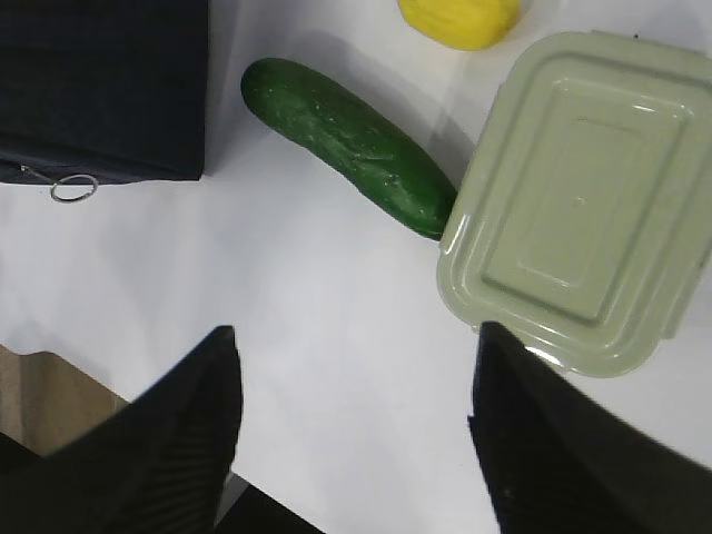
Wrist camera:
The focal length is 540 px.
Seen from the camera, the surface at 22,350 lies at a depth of 51 cm.
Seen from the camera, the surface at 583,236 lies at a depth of 24 cm.
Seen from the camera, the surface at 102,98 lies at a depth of 30 cm.
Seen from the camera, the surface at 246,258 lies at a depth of 39 cm.
